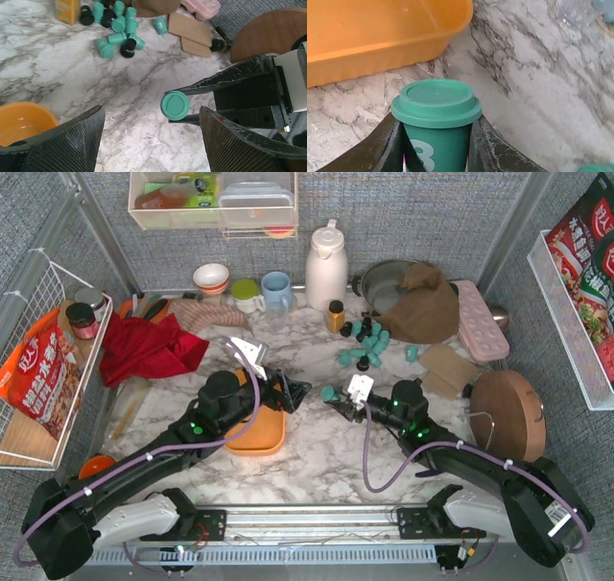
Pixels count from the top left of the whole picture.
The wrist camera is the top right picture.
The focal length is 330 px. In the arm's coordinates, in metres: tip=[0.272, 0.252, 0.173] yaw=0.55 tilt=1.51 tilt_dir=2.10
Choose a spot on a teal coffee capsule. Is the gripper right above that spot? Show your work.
Teal coffee capsule: at (436, 140)
Going straight down, the gripper lands at: (429, 122)
Offset right in the picture ≈ -0.002 m
Offset up in the picture ≈ -0.019 m
Picture right, in the arm's axes = (cos(yaw), sin(yaw)) = (cos(0.55), sin(0.55)) = (0.853, 0.523)
Picture up, in the arm's axes = (-sin(yaw), cos(yaw)) = (-0.523, 0.853)
Move = offset right * picture right + offset up * picture up = -0.002 * (0.853, 0.523) + (-0.019) * (-0.523, 0.853) = (0.008, -0.017) m
Goal = tip + move = (0.272, 0.252) + (0.008, -0.017) = (0.280, 0.235) m
Length of the move = sqrt(0.008^2 + (-0.017)^2) = 0.019 m
Lined up (within 0.02 m)? 0.019 < 0.02, so yes
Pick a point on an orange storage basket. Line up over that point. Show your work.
Orange storage basket: at (331, 76)
Going straight down, the gripper lands at: (429, 122)
Offset right in the picture ≈ -0.059 m
Offset up in the picture ≈ 0.105 m
Picture right, in the arm's axes = (cos(yaw), sin(yaw)) = (cos(0.55), sin(0.55)) = (0.853, 0.523)
Picture up, in the arm's axes = (-sin(yaw), cos(yaw)) = (-0.523, 0.853)
Move = offset right * picture right + offset up * picture up = -0.059 * (0.853, 0.523) + 0.105 * (-0.523, 0.853) = (-0.105, 0.059) m
Goal = tip + move = (0.272, 0.252) + (-0.105, 0.059) = (0.167, 0.311) m
Length of the move = sqrt((-0.105)^2 + 0.059^2) = 0.120 m
Lined up already (within 0.02 m)? 0.120 >= 0.02, so no
